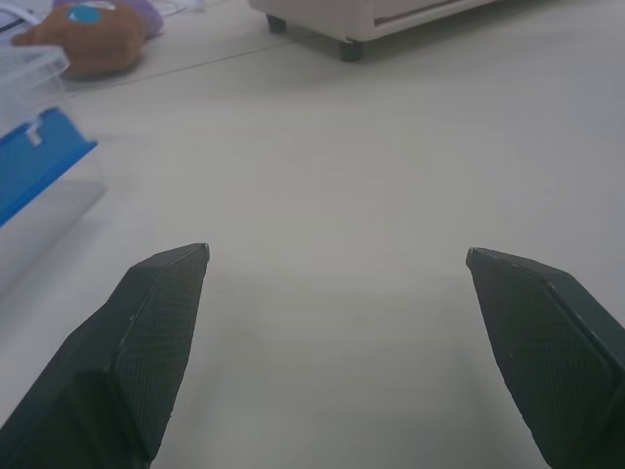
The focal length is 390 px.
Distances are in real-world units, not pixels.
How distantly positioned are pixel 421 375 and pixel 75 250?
0.146 metres

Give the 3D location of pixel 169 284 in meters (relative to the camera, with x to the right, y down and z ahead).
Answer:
(-0.028, 0.010, 0.075)

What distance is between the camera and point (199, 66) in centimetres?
32.0

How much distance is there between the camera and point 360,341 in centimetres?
10.7

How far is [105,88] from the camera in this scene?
313 millimetres

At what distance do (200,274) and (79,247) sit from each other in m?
0.098

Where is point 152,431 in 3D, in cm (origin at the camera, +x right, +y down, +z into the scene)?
(-2.8, 3.4, 6.6)

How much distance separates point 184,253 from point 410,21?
238 mm

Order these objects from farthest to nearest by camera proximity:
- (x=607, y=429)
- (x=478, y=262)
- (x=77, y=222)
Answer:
1. (x=77, y=222)
2. (x=478, y=262)
3. (x=607, y=429)

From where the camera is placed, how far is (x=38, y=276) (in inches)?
6.00

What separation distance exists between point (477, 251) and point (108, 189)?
0.173 metres

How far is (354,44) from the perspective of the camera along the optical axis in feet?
0.862

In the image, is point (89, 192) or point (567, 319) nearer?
point (567, 319)

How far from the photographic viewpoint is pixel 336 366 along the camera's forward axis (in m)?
0.103

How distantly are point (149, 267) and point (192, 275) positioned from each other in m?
0.016

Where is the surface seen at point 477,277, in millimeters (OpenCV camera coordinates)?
(41, 10, 95)

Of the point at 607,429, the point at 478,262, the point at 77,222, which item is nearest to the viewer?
the point at 607,429

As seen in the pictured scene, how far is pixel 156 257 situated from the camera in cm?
8.3

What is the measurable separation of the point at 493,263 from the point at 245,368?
6.7cm

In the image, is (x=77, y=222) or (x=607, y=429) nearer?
(x=607, y=429)

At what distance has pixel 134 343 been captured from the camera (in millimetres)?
62

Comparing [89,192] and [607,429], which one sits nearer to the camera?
[607,429]

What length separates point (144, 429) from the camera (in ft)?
0.209
